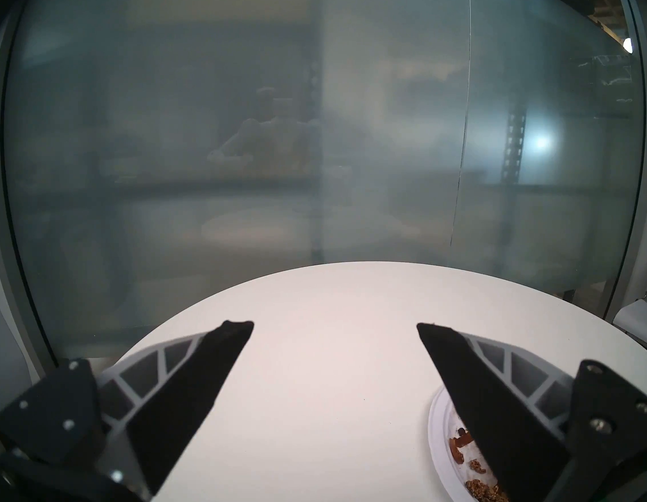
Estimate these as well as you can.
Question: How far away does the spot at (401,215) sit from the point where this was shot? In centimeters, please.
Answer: 86.7 centimeters

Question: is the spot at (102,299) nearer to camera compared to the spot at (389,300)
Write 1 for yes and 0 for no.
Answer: 0

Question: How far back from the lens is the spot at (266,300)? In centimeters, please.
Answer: 56.3 centimeters

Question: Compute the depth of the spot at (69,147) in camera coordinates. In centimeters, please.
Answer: 61.2 centimeters

